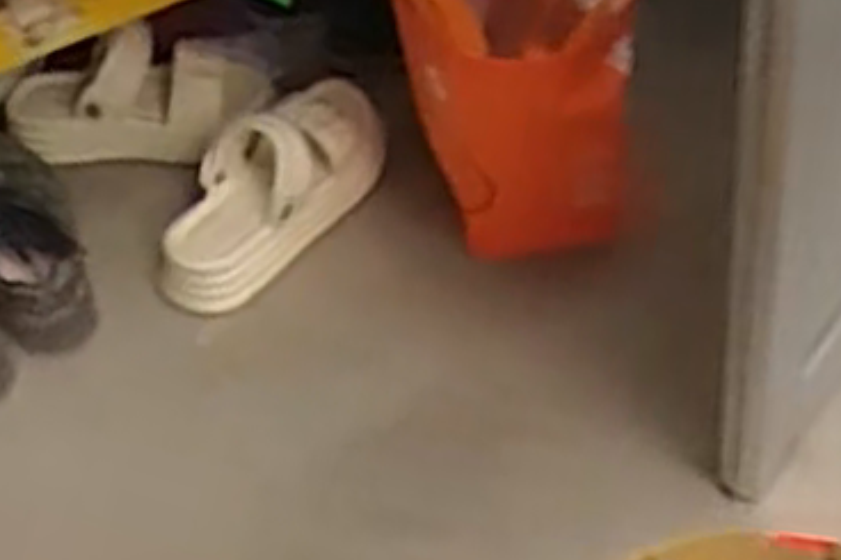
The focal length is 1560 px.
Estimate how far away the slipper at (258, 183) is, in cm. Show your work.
Opposite edges: (159, 286), (370, 99)
Physical size across the view ≈ 24.0 cm
Size in pixels = √((370 − 159)² + (286 − 99)²) = 282 px
Distance = focal length × physical size / size in pixels = 1560 × 24.0 / 282 = 132.8 cm
